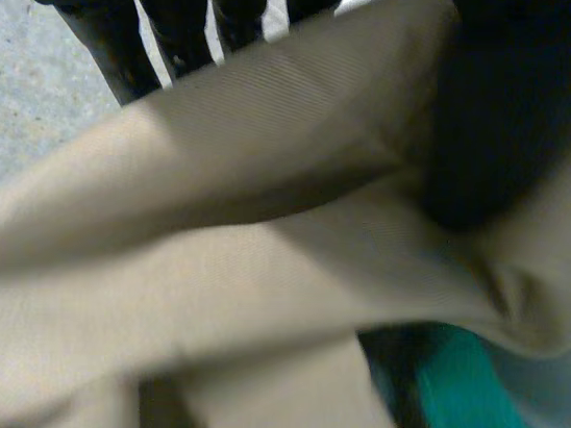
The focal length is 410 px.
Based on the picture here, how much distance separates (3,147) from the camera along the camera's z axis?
43.8 cm

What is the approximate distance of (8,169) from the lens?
0.44m

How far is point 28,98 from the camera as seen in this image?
0.44 m

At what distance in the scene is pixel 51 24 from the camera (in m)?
0.44

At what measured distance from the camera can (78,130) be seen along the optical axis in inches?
18.19

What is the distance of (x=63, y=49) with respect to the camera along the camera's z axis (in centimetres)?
44.7

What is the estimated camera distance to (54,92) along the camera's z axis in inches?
17.68

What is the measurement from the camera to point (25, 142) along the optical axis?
44.5 centimetres

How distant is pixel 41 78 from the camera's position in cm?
44.3
